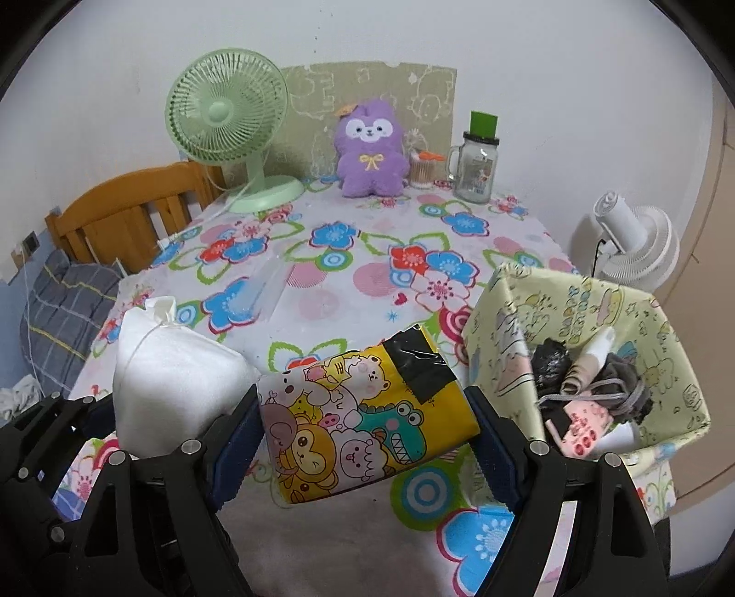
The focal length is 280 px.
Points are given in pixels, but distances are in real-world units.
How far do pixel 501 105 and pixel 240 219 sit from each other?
62.5 cm

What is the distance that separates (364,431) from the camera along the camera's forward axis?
0.09m

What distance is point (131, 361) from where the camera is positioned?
9.7 centimetres

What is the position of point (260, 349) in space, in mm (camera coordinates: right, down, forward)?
(-103, 34, 264)

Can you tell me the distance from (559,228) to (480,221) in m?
0.44

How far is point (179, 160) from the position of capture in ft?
1.80

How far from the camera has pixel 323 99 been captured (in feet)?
1.59

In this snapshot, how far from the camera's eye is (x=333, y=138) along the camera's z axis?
0.55 m

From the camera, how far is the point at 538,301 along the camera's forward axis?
20.0cm

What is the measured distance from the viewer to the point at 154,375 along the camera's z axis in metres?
0.10

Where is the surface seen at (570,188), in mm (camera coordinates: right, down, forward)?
(568, -350, 574)

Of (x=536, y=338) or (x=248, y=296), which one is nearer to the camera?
(x=536, y=338)

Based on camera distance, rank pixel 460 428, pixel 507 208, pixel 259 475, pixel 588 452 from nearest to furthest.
1. pixel 460 428
2. pixel 588 452
3. pixel 259 475
4. pixel 507 208

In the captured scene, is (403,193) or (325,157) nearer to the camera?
(403,193)

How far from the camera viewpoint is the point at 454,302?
306 millimetres

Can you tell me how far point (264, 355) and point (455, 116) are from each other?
2.027 feet

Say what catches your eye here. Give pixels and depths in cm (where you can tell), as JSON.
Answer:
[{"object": "cartoon packet", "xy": [362, 418], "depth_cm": 9.5}, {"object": "fabric bin", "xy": [670, 368]}]

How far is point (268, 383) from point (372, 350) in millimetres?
43
